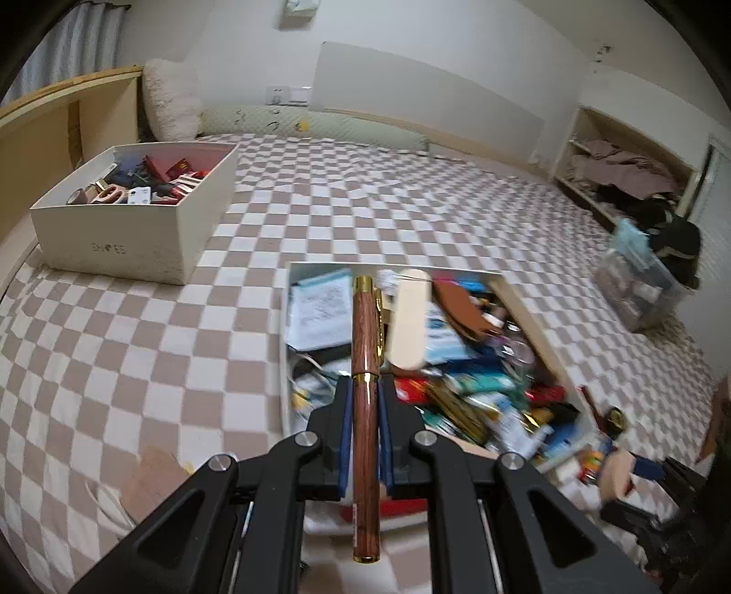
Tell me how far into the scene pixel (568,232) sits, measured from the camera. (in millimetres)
Approximately 778 millimetres.
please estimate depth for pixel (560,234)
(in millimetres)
Approximately 738 millimetres.
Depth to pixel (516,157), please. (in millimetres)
Approximately 1163 millimetres.
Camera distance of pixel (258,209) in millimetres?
Approximately 461 millimetres.
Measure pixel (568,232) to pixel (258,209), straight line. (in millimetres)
Approximately 982 millimetres.
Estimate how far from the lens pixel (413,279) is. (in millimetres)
Approximately 304 millimetres.
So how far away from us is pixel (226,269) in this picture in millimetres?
Approximately 345 millimetres.
